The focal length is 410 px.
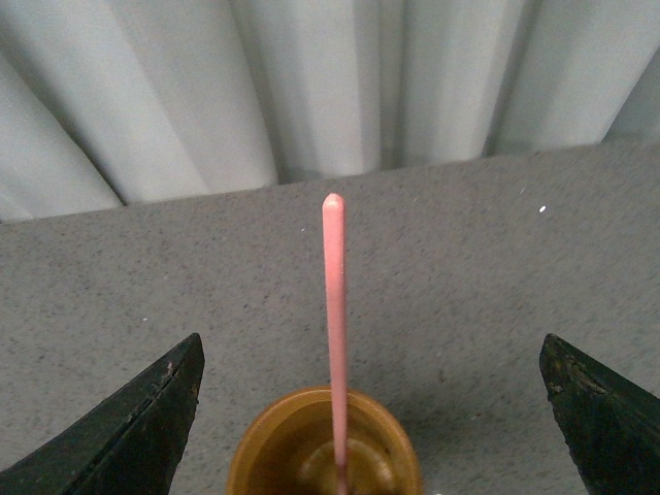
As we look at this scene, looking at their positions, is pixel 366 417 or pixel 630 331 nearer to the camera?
pixel 366 417

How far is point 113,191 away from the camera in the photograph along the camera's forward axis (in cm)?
43.4

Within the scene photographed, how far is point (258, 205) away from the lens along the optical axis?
16.37 inches

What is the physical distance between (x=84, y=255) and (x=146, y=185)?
93mm

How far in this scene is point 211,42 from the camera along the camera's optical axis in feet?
0.99

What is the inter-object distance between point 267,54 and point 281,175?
13.8 cm

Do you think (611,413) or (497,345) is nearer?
(611,413)

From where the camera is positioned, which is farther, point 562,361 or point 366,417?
point 366,417

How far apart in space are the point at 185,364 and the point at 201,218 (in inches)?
13.67

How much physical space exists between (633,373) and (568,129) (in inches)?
9.86

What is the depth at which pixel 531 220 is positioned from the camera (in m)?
0.38

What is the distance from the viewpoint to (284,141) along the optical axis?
16.78 inches

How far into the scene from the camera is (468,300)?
1.118 feet

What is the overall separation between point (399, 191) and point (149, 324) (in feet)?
0.87

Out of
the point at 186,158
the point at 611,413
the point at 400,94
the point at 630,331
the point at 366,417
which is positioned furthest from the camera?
the point at 400,94

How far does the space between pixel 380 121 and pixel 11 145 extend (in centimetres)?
32.7

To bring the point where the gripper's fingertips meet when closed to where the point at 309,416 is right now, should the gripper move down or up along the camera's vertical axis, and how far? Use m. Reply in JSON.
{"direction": "down", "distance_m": 0.057}

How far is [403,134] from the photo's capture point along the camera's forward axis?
455mm

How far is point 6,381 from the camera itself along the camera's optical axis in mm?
342

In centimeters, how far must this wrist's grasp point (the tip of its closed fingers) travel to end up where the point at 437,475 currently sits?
22.7

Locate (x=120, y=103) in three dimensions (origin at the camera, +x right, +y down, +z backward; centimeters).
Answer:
(-17.7, -12.5, -34.2)

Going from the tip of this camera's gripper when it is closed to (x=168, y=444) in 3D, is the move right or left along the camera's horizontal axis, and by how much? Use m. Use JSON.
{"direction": "left", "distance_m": 0.041}

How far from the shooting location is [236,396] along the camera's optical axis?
317 mm

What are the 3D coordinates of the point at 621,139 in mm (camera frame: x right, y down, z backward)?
(299, -116, -418)

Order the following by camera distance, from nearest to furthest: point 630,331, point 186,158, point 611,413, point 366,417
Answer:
point 611,413 < point 366,417 < point 630,331 < point 186,158

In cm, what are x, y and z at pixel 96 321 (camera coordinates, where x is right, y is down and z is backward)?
(-20.9, 6.1, -36.4)

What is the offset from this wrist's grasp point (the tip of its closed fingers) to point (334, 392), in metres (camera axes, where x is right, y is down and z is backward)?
(-0.006, 0.038, -0.076)
